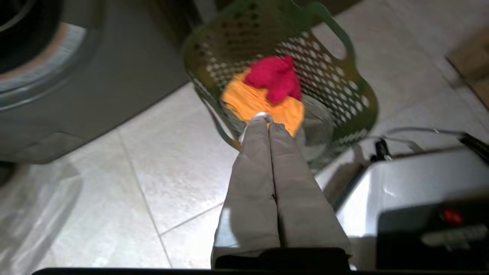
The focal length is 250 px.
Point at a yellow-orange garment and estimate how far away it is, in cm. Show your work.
Position in the image: (245, 100)
Edges: (226, 87), (299, 126)
Size in pixels = sqrt((299 - 226)^2 + (126 - 87)^2) = 83 px
Actual size ≈ 22.7 cm
Distance = focal length * actual size / size in pixels = 250 * 22.7 / 83 = 68.4 cm
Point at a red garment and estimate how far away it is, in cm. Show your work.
Position in the image: (272, 75)
Edges: (247, 84), (296, 76)
Size in pixels = sqrt((296 - 247)^2 + (84 - 76)^2) = 50 px
Actual size ≈ 13.2 cm
Distance = focal length * actual size / size in pixels = 250 * 13.2 / 50 = 66.0 cm
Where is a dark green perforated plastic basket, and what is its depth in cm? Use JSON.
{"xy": [260, 29], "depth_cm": 61.6}
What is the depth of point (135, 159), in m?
0.789
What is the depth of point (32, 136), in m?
0.648
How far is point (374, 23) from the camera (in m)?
0.798
